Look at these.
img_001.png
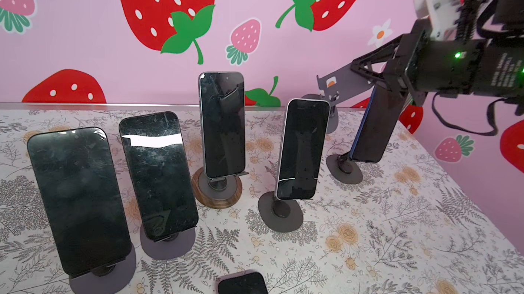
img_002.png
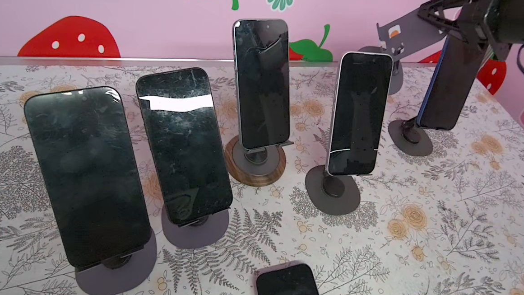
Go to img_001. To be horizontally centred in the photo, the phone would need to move right.
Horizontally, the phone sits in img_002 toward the left.
